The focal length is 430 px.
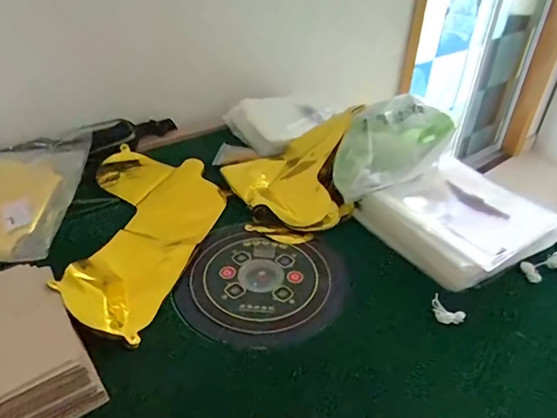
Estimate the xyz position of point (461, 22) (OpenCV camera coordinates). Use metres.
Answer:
(0.958, -0.974, 2.211)

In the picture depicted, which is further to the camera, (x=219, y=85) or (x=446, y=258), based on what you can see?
(x=219, y=85)

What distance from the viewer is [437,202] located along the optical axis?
677mm

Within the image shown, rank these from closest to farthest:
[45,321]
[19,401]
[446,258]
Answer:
1. [19,401]
2. [446,258]
3. [45,321]

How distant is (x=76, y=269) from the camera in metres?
0.526

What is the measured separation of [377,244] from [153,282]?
1.098ft

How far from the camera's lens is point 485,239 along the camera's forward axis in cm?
62.4

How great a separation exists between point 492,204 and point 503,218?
0.033 meters

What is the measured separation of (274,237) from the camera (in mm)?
665

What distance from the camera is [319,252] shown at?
65.0cm

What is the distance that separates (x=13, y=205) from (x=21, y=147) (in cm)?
14.4

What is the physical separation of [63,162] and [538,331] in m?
0.762

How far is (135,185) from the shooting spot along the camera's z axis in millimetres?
783

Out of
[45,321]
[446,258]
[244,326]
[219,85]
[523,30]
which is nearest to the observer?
[244,326]

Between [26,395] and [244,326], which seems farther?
[244,326]

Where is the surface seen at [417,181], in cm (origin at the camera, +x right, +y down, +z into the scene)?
(23.9, -4.8, 73.0)

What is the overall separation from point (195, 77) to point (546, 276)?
82.6cm

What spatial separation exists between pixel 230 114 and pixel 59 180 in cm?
42.6

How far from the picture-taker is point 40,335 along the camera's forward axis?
2.287 ft

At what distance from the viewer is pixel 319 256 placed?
644 mm

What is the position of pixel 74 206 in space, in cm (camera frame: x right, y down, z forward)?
(-32.5, -0.4, 68.9)

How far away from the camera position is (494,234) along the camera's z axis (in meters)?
0.636

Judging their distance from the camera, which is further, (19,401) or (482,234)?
(482,234)
